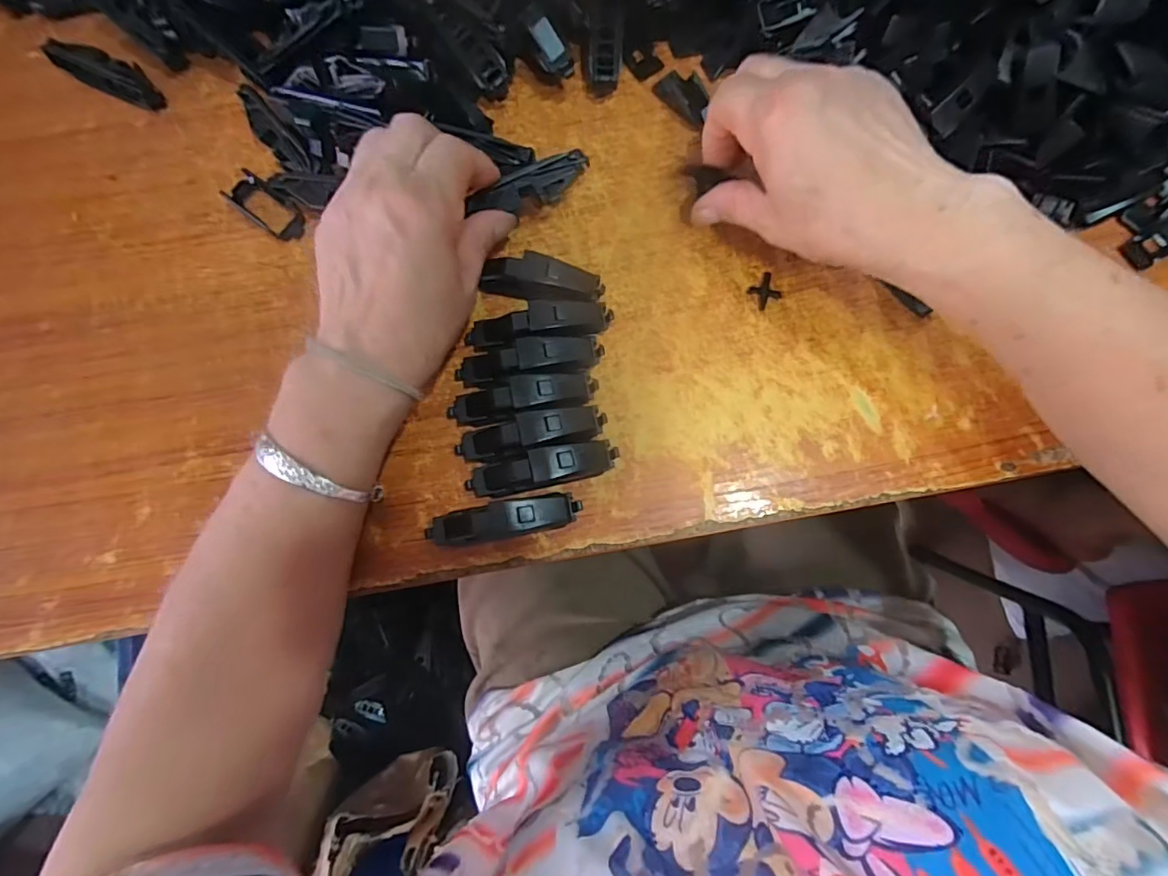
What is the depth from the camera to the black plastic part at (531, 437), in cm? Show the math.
Edges: (456, 447), (605, 416)
Actual size across the line of sight ≈ 8.2 cm
Size in the image = sqrt((605 - 456)^2 + (447 - 416)^2) = 152 px
Focal length ≈ 530 px
Depth = focal length * actual size / size in the image = 530 * 8.2 / 152 = 28.6 cm
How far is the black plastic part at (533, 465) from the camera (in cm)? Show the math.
Edges: (465, 485), (618, 453)
Actual size across the line of sight ≈ 8.4 cm
Size in the image = sqrt((618 - 465)^2 + (485 - 453)^2) = 156 px
Depth = focal length * actual size / size in the image = 530 * 8.4 / 156 = 28.5 cm
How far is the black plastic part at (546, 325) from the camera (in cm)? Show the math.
Edges: (468, 332), (612, 313)
Actual size across the line of sight ≈ 8.2 cm
Size in the image = sqrt((612 - 468)^2 + (332 - 313)^2) = 145 px
Depth = focal length * actual size / size in the image = 530 * 8.2 / 145 = 30.0 cm
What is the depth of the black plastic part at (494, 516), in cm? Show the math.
Edges: (425, 536), (581, 504)
Actual size across the line of sight ≈ 8.4 cm
Size in the image = sqrt((581 - 425)^2 + (536 - 504)^2) = 159 px
Depth = focal length * actual size / size in the image = 530 * 8.4 / 159 = 28.0 cm
